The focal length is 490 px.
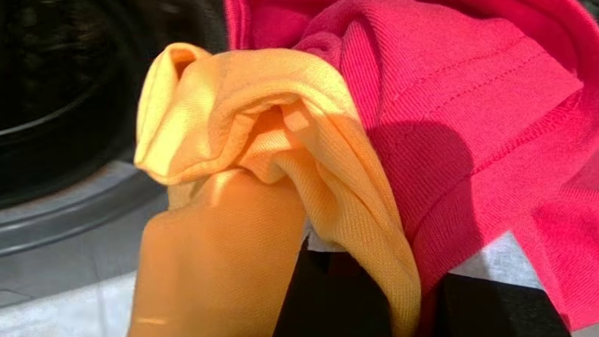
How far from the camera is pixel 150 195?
66.9 centimetres

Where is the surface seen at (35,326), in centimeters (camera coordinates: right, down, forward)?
(-45.1, 27.2, 91.4)

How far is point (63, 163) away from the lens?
2.071 ft

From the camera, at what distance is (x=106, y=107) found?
63.2cm

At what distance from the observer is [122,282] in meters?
0.936

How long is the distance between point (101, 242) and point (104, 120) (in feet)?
0.669

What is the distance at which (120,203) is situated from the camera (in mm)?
671

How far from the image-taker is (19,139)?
0.643m

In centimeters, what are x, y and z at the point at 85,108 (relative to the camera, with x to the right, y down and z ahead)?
(-26.9, -7.7, 64.9)

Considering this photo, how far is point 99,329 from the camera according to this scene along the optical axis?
911 millimetres

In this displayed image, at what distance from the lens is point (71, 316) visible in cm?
91.9

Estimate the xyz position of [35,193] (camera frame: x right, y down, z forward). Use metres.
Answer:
(-0.317, 0.029, 0.631)

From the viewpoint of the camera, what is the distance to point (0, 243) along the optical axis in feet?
2.165
